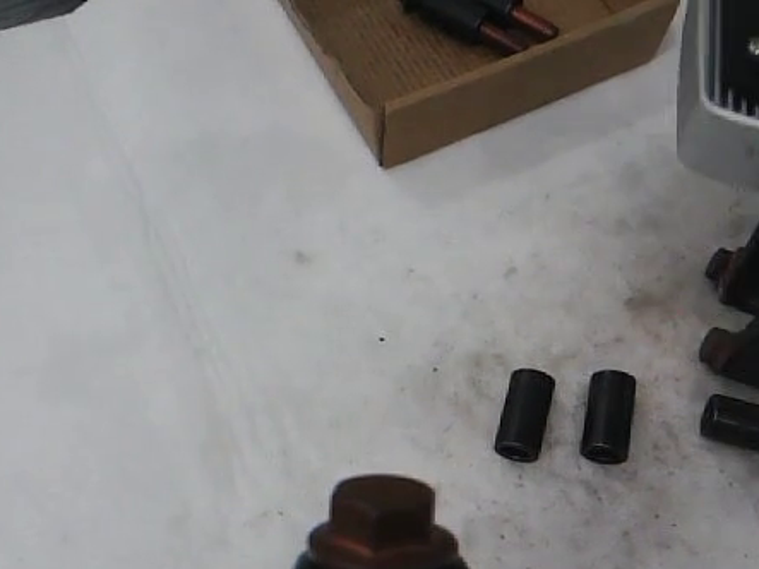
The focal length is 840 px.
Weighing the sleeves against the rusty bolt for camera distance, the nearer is the rusty bolt.
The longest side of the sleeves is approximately 4 cm.
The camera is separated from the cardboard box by 38 cm.
